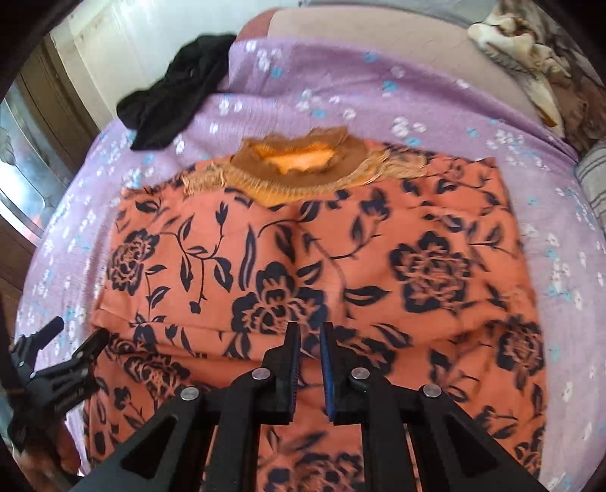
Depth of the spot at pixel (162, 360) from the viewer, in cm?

15.1 cm

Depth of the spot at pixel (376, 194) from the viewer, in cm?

19.8 cm

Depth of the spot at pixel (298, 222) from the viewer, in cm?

19.3 cm

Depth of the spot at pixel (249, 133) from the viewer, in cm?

28.8 cm

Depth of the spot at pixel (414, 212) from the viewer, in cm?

18.7 cm

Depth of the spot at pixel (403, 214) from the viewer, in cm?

18.6 cm

